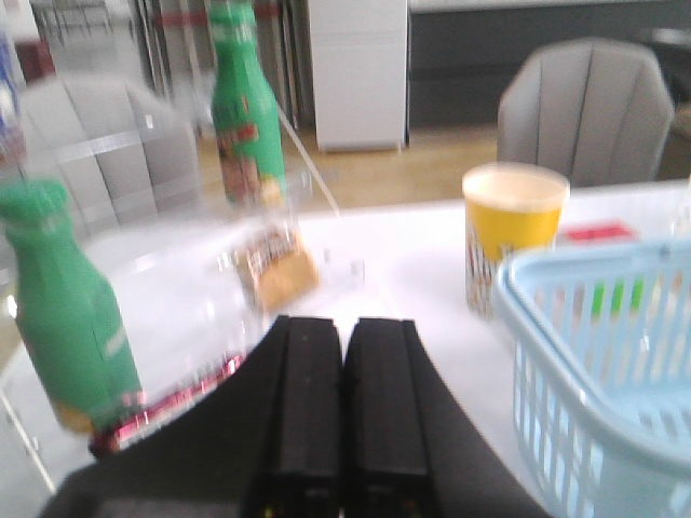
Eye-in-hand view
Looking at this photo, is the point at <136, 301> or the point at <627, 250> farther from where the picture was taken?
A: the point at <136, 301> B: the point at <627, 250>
A
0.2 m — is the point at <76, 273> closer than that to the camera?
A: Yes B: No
B
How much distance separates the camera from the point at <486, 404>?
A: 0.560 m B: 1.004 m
A
